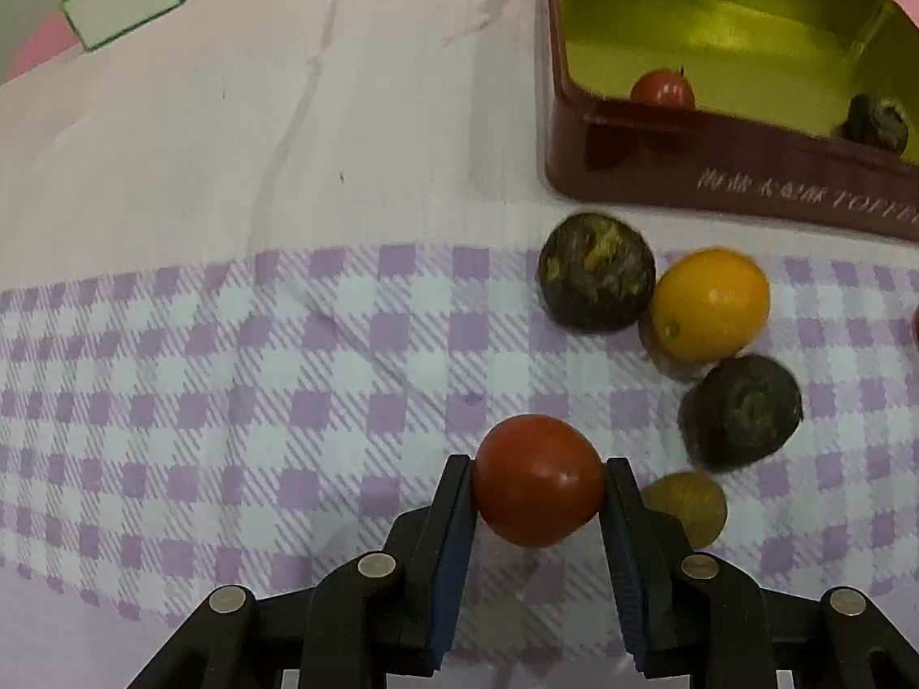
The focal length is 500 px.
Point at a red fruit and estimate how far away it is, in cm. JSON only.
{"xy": [540, 478], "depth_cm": 10.5}
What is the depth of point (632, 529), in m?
0.091
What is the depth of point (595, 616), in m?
0.134
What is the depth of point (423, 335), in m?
0.160
